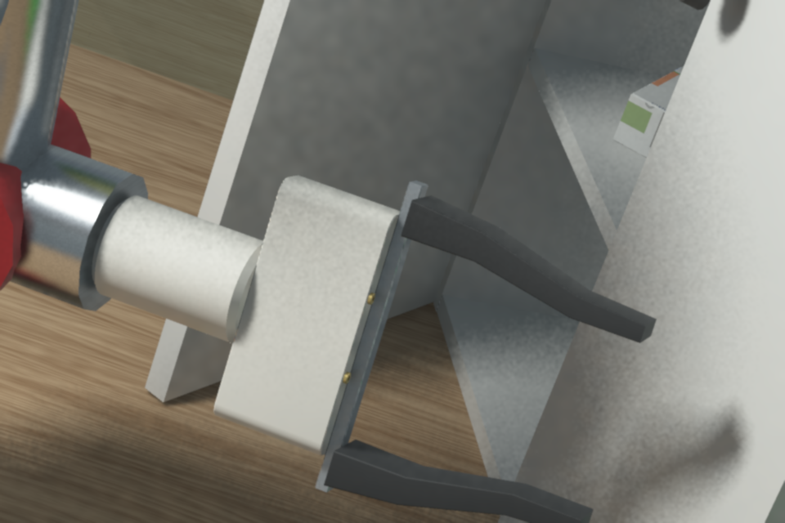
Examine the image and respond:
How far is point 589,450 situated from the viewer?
3.651 ft

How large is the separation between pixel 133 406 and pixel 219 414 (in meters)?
0.263

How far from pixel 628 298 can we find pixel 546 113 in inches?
10.94

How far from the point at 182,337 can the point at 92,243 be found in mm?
251

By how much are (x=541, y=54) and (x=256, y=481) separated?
29.7 cm

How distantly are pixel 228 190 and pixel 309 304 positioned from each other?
230 mm

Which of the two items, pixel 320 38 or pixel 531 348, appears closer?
pixel 320 38

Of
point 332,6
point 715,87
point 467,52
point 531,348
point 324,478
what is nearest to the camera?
point 324,478

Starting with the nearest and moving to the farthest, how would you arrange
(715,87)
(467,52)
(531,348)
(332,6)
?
1. (715,87)
2. (332,6)
3. (467,52)
4. (531,348)

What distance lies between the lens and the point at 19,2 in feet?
3.039

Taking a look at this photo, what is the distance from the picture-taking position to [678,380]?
1.031 meters

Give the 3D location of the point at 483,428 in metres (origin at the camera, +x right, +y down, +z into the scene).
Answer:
(0.050, 0.091, 1.302)

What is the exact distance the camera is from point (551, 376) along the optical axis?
4.496 ft

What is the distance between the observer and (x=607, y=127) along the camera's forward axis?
1.273 metres

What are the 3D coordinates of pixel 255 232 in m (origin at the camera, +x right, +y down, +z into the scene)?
(-0.070, -0.015, 1.222)

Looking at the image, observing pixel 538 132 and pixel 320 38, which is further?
pixel 538 132

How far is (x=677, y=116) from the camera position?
1084mm

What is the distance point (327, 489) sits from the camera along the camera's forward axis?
97.7 centimetres

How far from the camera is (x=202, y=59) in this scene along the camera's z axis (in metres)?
3.744

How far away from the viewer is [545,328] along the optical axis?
1416 millimetres

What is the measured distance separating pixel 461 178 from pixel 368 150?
0.367 ft

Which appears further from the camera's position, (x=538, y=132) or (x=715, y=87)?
(x=538, y=132)

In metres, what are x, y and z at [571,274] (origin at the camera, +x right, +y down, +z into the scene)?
(0.106, 0.007, 1.419)
